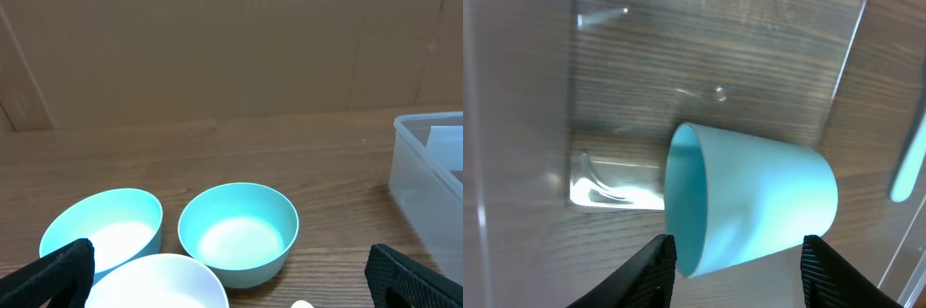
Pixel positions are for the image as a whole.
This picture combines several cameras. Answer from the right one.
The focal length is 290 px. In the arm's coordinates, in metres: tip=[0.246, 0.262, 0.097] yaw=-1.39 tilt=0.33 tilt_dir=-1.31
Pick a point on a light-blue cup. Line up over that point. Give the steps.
Light-blue cup: at (753, 200)
Where the gripper would land: (684, 147)
Error right in the picture: about 0.022 m
Error up in the picture: about -0.007 m
Picture right, in the arm's axes = (cos(yaw), sin(yaw)) = (cos(-1.39), sin(-1.39)) = (0.180, -0.984)
Picture up, in the arm's axes = (-sin(yaw), cos(yaw)) = (0.984, 0.180)
Move = error right * picture right + error up * picture up = 0.022 * (0.180, -0.984) + (-0.007) * (0.984, 0.180) = (-0.003, -0.023) m
Target = tip + move = (0.246, 0.262) + (-0.003, -0.023) = (0.243, 0.239) m
Distance to move = sqrt((-0.003)^2 + (-0.023)^2) = 0.023 m
Lined up before moving (within 0.02 m)? 0.023 >= 0.02, so no
